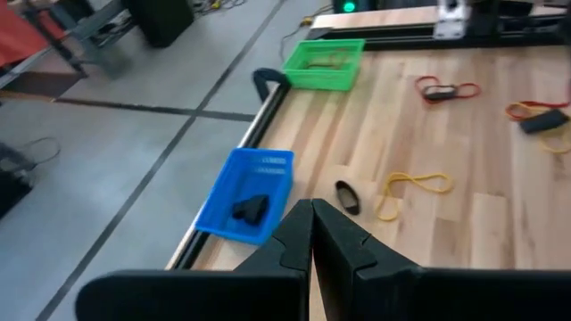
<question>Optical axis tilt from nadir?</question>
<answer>42°</answer>
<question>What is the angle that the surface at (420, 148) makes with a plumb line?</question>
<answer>90°</answer>
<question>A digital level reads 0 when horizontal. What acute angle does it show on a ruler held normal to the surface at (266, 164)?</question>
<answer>10°</answer>
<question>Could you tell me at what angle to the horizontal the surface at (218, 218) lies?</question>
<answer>77°</answer>
